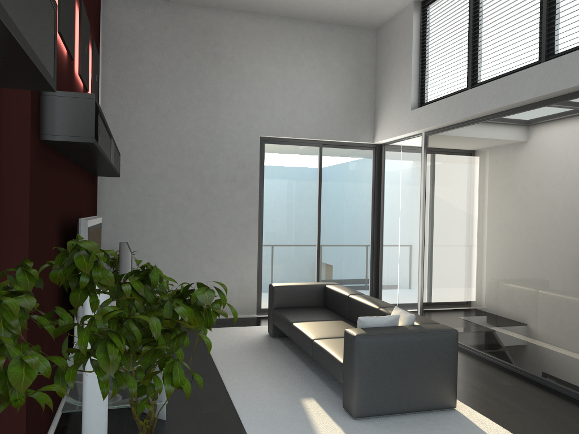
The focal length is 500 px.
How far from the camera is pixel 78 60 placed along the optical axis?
15.2 ft

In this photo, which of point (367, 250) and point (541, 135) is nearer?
point (541, 135)

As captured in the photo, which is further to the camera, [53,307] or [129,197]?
[129,197]

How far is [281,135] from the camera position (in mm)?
7546

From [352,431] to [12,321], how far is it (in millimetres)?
3154

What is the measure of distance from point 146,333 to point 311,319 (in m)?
4.63

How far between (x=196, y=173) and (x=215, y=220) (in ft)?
2.37

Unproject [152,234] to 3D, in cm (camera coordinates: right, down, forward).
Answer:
(-193, 25, 704)

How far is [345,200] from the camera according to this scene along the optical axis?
7.99 metres

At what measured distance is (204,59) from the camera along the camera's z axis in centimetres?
720

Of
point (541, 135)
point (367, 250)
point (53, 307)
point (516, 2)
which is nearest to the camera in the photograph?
point (53, 307)

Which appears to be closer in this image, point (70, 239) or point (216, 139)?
point (70, 239)

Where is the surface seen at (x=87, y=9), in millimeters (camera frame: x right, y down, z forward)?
(-2143, -2209, 5331)

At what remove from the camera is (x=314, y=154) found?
25.6 ft

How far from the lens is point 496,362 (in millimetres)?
5358

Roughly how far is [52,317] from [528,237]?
14.1 ft

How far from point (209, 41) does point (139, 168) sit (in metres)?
2.09

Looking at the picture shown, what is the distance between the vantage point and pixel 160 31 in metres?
7.03

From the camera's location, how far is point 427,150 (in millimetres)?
6748

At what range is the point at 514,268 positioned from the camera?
512 cm

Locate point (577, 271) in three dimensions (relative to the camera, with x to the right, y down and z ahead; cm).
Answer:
(252, 48, 438)

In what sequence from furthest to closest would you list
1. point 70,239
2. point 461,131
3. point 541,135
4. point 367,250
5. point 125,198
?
1. point 367,250
2. point 125,198
3. point 461,131
4. point 541,135
5. point 70,239

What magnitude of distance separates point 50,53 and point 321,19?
6568mm
